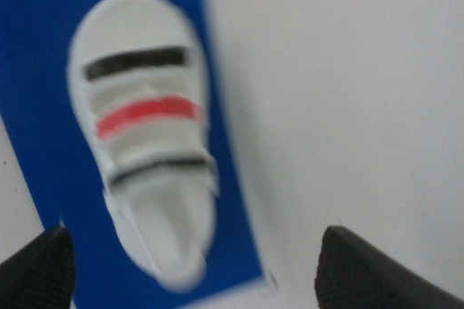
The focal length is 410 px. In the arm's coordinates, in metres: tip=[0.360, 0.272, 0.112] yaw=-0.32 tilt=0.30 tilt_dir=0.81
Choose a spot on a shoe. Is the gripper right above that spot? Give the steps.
Shoe: at (144, 156)
Spot straight below the gripper: (174, 209)
Offset right in the picture: about -0.013 m
Offset up in the picture: about 0.023 m
Picture right, in the arm's axes = (cos(yaw), sin(yaw)) = (cos(-0.32), sin(-0.32)) = (0.949, -0.315)
Picture up, in the arm's axes = (-sin(yaw), cos(yaw)) = (0.315, 0.949)
Move = offset right * picture right + offset up * picture up = -0.013 * (0.949, -0.315) + 0.023 * (0.315, 0.949) = (-0.005, 0.026) m
Goal = tip + move = (0.360, 0.272) + (-0.005, 0.026) = (0.355, 0.298) m
Length of the move = sqrt((-0.005)^2 + 0.026^2) = 0.026 m
Lined up (within 0.02 m)? 0.026 >= 0.02, so no
